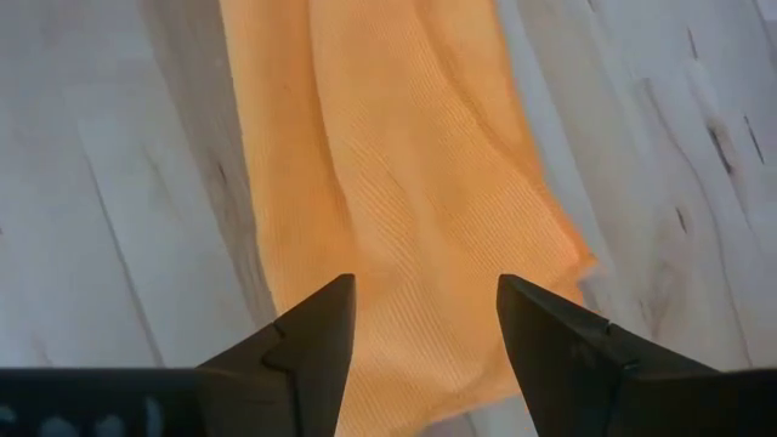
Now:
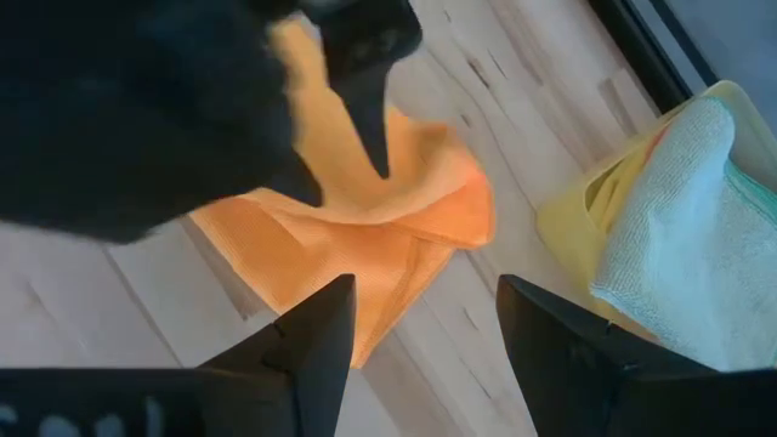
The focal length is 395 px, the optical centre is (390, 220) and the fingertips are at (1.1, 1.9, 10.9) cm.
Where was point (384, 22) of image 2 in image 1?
out of view
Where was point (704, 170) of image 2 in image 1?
out of view
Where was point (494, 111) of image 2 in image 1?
[733, 215]
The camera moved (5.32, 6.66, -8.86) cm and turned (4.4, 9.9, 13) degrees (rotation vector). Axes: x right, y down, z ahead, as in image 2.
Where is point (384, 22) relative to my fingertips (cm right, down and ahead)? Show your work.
Same point in image 1: out of view, so can't triangulate
Depth ≈ 11.2 cm
Right of the camera = (x - centre x) * depth / focal length = (384 - 390) * 11.2 / 395 = -0.2 cm
Down from the camera = (y - centre y) * depth / focal length = (22 - 220) * 11.2 / 395 = -5.6 cm
From the fingertips = (right, down, depth) - fingertips = (-0.2, -5.6, 11.2) - (1.1, 1.9, 10.9) = (-1.3, -7.5, 0.3) cm
If I closed now, would that point be between the fingertips? no
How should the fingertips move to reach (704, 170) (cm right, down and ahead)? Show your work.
Same point in image 1: out of view, so can't triangulate
Depth ≈ 26.4 cm
Right of the camera ≈ 21.3 cm
Down from the camera ≈ -3.4 cm
From the fingertips = (right, down, depth) - fingertips = (21.3, -3.4, 26.4) - (1.1, 1.9, 10.9) = (20.2, -5.3, 15.5) cm
If I closed now, would that point be between the fingertips? no
